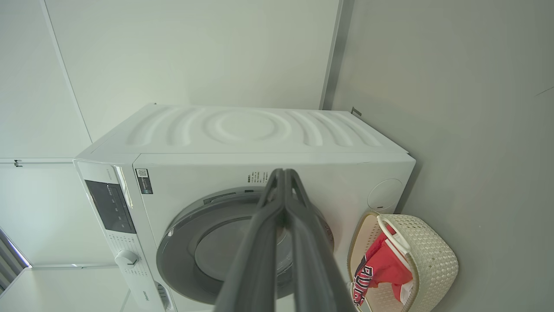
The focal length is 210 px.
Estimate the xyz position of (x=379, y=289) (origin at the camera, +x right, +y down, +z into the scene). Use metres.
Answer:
(0.290, 0.375, 0.581)

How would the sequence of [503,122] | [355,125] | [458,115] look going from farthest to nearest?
[355,125] > [458,115] > [503,122]

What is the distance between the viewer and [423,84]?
0.547 meters

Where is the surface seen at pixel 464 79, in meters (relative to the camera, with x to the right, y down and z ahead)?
(0.405, -0.160, 0.439)

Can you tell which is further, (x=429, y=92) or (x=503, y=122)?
(x=429, y=92)

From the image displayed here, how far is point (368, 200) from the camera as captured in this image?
53.5 cm

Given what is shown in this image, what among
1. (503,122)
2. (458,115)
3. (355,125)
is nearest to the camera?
(503,122)

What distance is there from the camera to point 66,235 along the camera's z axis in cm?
104.5

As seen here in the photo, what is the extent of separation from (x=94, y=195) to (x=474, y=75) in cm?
80.1

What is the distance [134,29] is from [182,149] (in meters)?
0.616

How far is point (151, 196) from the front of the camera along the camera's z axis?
16.58 inches

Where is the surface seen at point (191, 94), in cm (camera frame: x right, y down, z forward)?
(-34.6, -24.9, 89.3)

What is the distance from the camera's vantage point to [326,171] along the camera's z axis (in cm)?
46.8

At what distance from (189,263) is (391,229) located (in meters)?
0.465

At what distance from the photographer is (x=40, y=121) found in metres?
0.797

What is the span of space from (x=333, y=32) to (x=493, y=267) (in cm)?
87.1

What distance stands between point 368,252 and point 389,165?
0.222 m

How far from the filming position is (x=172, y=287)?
0.490m

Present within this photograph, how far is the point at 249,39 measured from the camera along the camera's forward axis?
81.9 centimetres

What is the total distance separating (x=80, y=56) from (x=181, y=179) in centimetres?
72.7

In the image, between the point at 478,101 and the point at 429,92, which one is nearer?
the point at 478,101

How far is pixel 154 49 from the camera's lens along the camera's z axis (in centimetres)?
77.9
